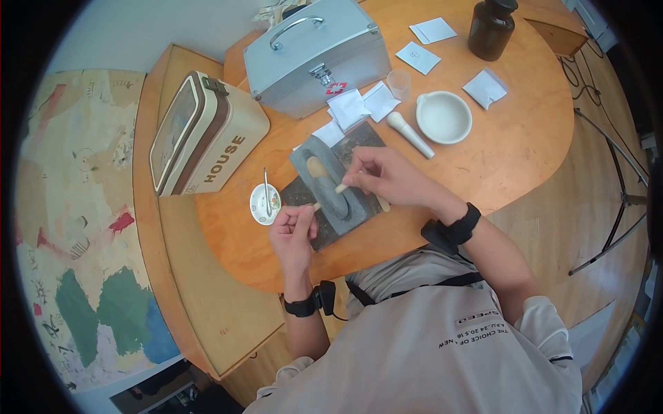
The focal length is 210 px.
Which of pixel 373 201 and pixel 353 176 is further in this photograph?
pixel 373 201

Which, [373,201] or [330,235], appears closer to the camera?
[373,201]

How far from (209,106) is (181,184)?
21.2cm

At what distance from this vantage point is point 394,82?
357 mm

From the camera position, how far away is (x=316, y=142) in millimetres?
339

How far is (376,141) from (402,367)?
1.129 ft

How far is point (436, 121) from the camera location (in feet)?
1.017

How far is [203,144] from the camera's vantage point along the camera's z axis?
348 millimetres

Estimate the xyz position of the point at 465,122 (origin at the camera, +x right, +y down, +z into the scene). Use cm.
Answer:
(21.3, -14.9, 29.1)

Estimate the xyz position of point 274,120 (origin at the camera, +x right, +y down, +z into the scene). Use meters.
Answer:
(-0.158, -0.221, 0.469)

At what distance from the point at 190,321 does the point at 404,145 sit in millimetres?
859

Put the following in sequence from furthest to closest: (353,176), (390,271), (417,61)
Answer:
(390,271)
(417,61)
(353,176)

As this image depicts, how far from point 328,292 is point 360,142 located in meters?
0.280

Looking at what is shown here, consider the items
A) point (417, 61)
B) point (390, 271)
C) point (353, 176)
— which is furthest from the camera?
point (390, 271)

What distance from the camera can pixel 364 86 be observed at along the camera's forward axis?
38.2 centimetres

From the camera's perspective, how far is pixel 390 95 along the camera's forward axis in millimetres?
361

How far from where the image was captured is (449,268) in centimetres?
38.0

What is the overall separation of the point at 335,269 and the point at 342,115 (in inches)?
12.80

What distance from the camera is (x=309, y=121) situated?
1.420 feet

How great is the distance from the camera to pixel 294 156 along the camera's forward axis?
1.172 ft

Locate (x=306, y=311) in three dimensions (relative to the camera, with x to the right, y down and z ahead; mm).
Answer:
(-60, 181, 349)

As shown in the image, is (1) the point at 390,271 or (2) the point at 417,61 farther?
(1) the point at 390,271

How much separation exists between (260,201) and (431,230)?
0.384 metres
